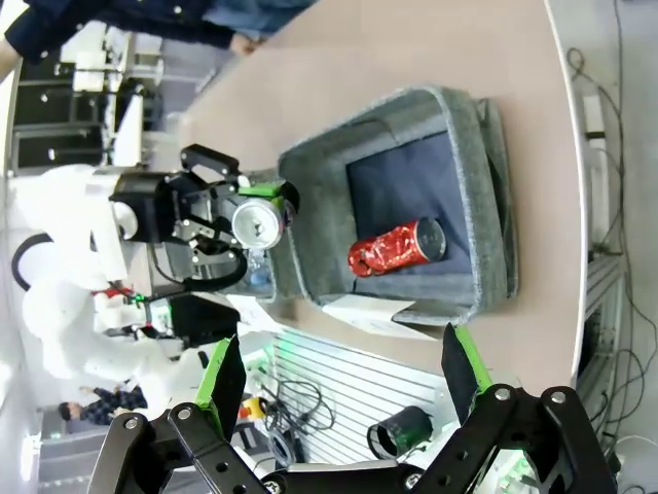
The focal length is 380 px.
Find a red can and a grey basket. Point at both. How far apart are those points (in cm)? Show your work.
Red can: pixel (416, 242), depth ≈ 41.1 cm
Grey basket: pixel (416, 113), depth ≈ 37.2 cm
Difference in the image plane ≈ 13.6 cm
Depth difference = 41.1 − 37.2 = 3.9 cm
Total distance = √(difference in the image plane² + depth difference²) = √(13.6² + 3.9²) = 14.1 cm
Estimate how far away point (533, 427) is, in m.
0.090
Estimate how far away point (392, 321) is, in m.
0.408
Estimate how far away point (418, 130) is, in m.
0.417
